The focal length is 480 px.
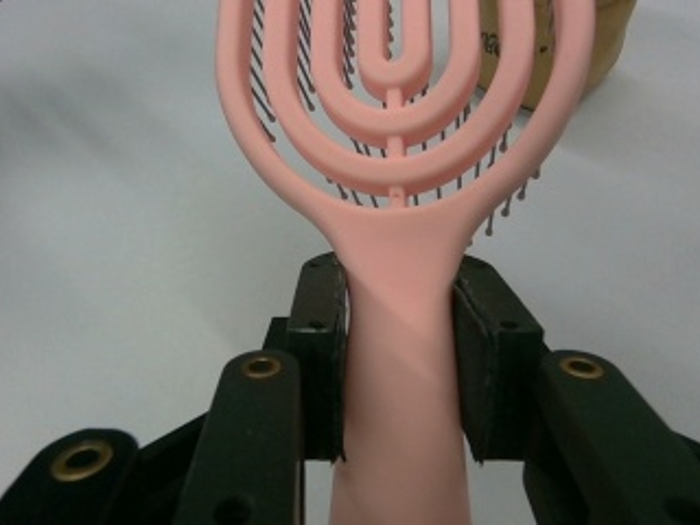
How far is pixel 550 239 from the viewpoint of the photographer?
20.8 centimetres

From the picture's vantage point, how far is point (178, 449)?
6.5 centimetres

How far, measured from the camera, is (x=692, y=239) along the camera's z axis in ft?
0.651

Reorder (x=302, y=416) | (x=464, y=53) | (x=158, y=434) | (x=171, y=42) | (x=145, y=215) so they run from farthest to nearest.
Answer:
(x=171, y=42) > (x=145, y=215) > (x=158, y=434) > (x=464, y=53) > (x=302, y=416)

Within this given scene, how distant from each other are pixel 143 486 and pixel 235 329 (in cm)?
14.7

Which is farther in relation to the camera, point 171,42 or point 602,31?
point 171,42

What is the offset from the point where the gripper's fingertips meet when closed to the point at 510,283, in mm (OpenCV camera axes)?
(58, 2, 87)

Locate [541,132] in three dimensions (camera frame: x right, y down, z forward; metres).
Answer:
(0.034, -0.023, 0.084)

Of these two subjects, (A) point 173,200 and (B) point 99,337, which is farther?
(A) point 173,200

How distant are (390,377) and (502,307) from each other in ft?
0.074

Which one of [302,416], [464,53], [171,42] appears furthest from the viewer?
[171,42]

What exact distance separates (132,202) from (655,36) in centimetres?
31.5

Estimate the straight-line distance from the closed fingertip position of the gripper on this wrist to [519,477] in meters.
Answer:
0.093

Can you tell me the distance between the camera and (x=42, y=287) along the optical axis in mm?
232

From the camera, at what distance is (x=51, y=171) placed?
280mm

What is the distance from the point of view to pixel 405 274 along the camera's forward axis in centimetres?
8.5

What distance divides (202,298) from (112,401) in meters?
0.055

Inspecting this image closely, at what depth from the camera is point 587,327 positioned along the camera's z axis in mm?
184

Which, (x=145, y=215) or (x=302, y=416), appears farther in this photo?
(x=145, y=215)

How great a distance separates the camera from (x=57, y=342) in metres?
0.213

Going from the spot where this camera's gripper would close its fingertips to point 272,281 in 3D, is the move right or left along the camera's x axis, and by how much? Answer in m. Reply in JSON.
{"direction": "left", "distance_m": 0.045}

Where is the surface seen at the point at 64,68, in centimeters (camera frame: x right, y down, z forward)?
(-20.7, -14.0, 34.3)

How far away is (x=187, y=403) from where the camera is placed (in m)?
0.189

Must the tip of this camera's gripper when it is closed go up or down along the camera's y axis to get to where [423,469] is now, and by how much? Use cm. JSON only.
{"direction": "down", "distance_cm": 2.8}

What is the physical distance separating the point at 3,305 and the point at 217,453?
232 millimetres

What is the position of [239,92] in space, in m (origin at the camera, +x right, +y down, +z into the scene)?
(-0.021, -0.032, 0.090)

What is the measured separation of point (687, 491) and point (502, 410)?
1.10 inches
